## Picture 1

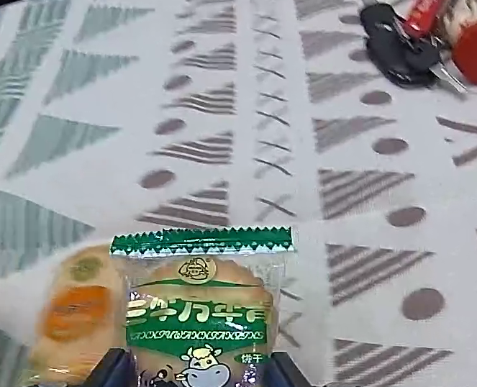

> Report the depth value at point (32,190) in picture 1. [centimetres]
31.3 cm
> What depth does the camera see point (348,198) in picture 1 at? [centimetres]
26.1 cm
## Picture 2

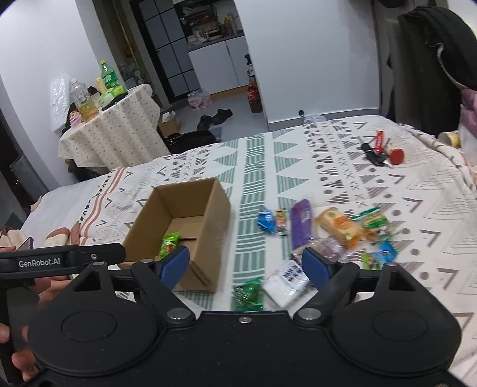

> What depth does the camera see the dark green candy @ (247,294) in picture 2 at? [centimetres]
30.5 cm
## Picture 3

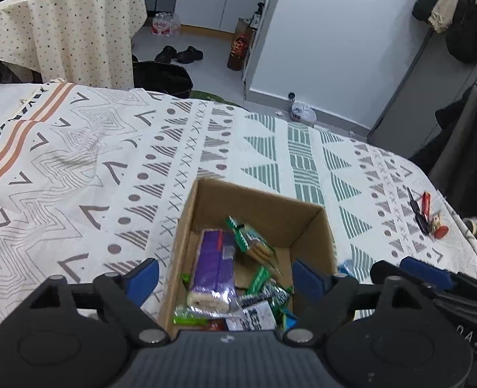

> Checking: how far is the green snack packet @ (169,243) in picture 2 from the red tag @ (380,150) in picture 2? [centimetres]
54.6 cm
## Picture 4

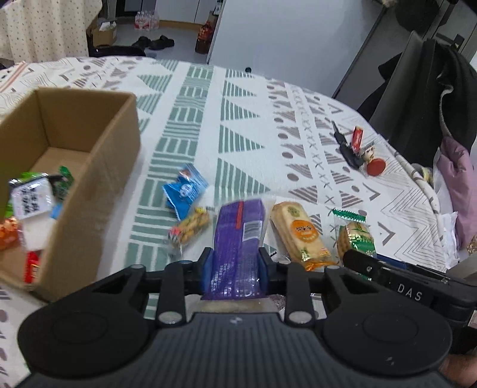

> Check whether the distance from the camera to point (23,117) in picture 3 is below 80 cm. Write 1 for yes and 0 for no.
1
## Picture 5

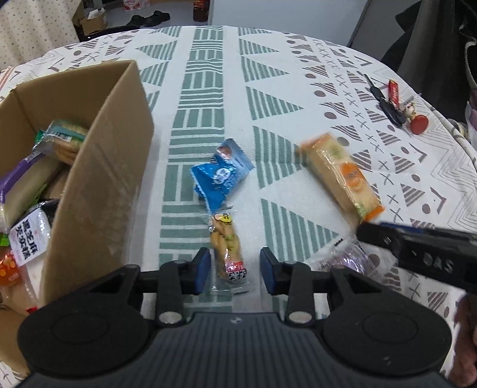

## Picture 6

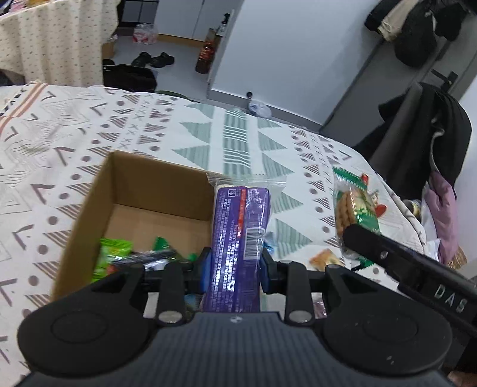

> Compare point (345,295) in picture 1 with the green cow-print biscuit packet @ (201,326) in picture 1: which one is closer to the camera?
the green cow-print biscuit packet @ (201,326) in picture 1
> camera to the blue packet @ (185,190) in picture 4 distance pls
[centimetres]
22.8 cm
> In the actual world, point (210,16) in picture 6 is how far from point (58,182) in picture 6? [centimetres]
253.6 cm
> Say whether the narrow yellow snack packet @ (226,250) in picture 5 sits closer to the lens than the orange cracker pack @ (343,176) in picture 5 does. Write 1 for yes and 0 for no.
1
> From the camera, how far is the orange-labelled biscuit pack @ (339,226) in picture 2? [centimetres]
35.4 cm
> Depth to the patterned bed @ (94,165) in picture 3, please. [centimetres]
36.3 cm
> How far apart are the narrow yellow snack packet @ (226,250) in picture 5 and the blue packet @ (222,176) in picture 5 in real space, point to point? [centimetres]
5.7 cm
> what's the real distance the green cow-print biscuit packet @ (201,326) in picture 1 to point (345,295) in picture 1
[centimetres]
10.0 cm
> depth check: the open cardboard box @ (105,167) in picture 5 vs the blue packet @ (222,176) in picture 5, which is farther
the blue packet
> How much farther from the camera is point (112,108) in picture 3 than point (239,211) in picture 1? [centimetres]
19.7 cm
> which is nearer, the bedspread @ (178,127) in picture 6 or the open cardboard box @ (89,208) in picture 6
the open cardboard box
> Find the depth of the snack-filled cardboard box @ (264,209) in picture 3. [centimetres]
30.0 cm
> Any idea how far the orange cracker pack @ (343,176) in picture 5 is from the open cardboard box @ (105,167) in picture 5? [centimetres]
19.5 cm
